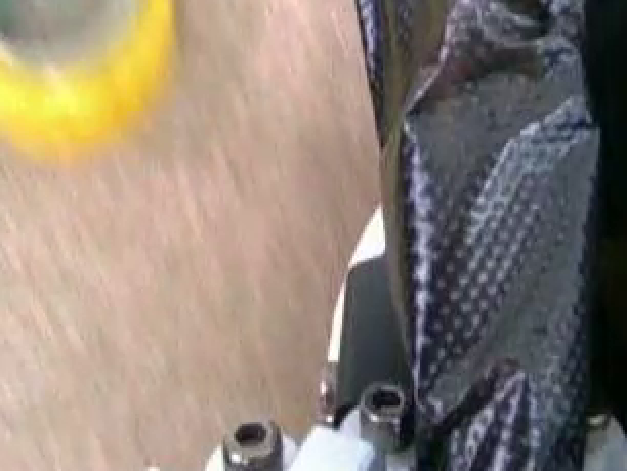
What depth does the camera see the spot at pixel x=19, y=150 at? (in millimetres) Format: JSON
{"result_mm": 353}
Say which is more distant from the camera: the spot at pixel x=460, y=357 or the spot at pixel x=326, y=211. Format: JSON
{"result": "spot at pixel x=326, y=211"}
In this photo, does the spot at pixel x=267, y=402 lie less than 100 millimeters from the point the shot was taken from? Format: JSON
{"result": false}
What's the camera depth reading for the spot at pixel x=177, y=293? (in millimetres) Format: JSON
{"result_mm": 345}
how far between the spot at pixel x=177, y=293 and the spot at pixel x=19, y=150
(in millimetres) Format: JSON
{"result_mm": 96}
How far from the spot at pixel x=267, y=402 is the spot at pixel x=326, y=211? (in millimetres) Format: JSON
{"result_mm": 82}
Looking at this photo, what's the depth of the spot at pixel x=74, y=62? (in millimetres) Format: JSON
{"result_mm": 345}
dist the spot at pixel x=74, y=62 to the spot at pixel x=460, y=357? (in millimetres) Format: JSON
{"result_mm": 301}
